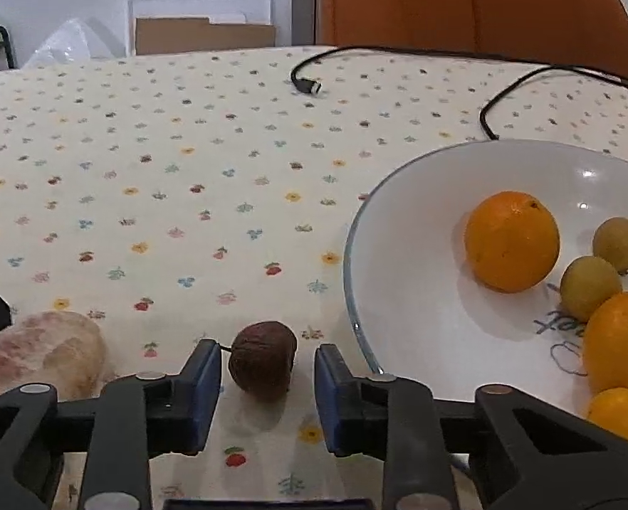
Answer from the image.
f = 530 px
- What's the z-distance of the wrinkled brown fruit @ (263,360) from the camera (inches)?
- 6.6 inches
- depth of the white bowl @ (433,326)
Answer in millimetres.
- 193 millimetres
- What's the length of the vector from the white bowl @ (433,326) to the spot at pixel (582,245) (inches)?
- 3.9 inches
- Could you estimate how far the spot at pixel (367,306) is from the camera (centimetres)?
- 16.5 centimetres
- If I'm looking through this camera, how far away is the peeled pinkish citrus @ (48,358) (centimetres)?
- 16.2 centimetres
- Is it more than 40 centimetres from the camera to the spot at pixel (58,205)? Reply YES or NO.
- NO
